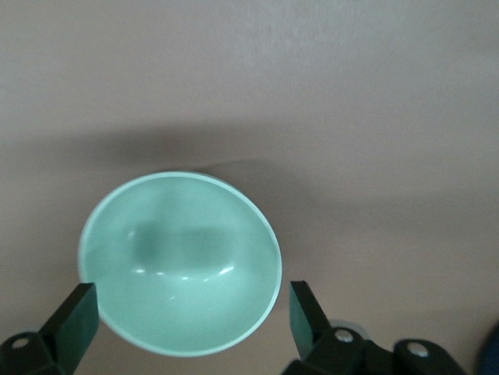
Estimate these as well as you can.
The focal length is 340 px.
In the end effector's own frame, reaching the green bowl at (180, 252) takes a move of 17 mm left, 26 mm down and 111 mm forward.
